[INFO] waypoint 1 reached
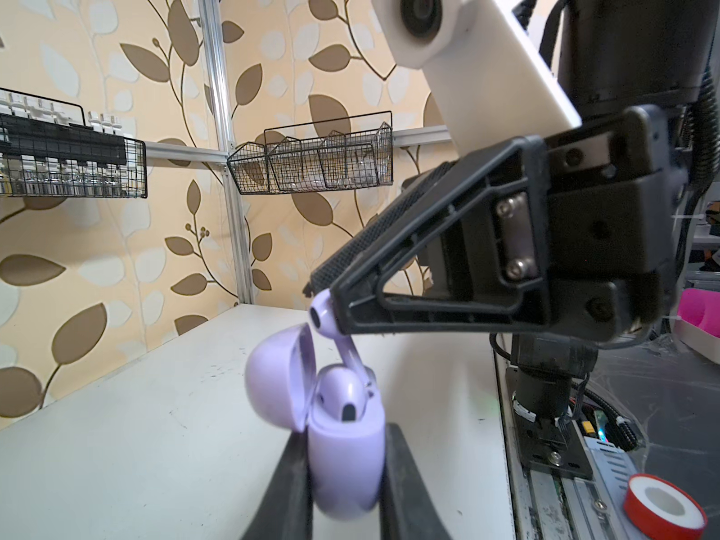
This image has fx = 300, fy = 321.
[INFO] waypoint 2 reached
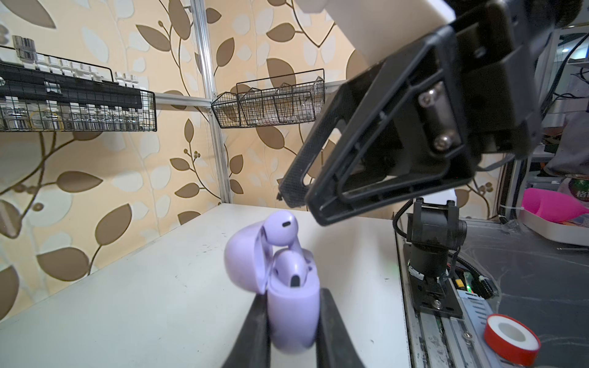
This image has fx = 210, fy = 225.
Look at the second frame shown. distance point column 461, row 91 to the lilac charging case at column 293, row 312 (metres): 0.125
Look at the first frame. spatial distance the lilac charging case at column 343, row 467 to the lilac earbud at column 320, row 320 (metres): 0.040
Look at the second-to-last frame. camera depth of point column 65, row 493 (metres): 0.332
